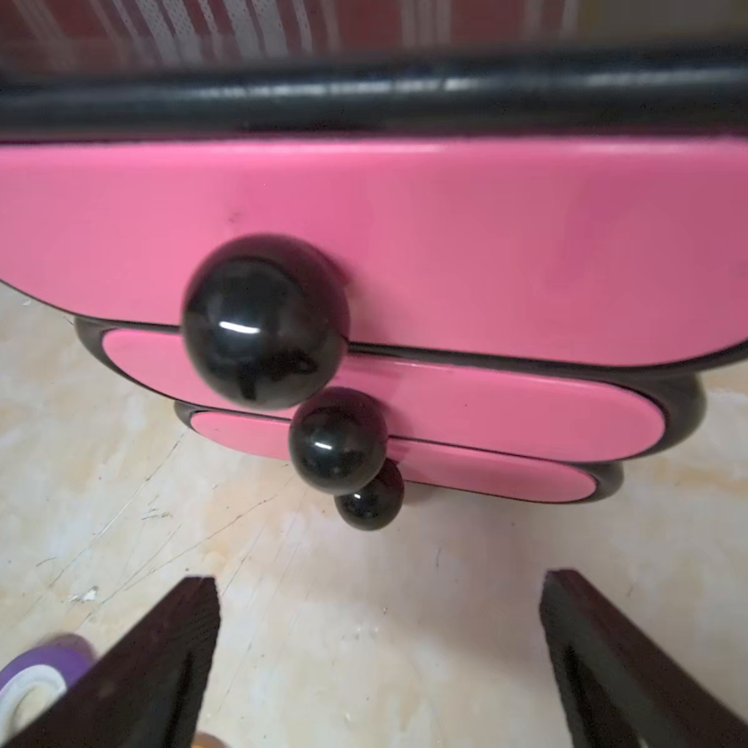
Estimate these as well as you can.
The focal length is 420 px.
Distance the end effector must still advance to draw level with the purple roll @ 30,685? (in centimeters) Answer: 5.0 centimeters.
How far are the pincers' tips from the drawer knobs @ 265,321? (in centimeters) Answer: 6.5 centimeters.
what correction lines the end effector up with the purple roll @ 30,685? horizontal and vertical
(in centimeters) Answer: Left: 16.3 centimeters and down: 12.6 centimeters.
